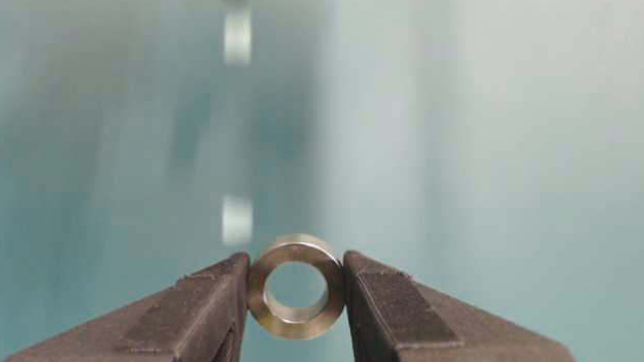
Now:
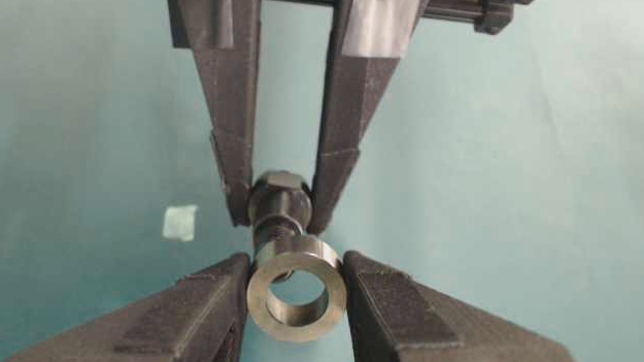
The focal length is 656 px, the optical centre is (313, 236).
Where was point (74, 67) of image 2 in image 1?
out of view
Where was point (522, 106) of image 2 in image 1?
out of view
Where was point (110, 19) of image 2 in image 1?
out of view
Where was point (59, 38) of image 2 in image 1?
out of view
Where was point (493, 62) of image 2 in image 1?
out of view
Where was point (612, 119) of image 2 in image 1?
out of view
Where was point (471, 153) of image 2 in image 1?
out of view
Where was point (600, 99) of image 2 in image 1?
out of view
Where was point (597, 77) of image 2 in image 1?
out of view
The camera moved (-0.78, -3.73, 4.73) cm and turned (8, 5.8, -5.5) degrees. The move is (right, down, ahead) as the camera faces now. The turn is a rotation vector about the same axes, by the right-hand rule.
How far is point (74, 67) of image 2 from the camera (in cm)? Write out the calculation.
Match in image 1: out of view, so can't triangulate
Depth ≈ 28.1 cm
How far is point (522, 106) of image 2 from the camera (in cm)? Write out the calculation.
Match in image 1: out of view, so can't triangulate
Depth ≈ 33.3 cm
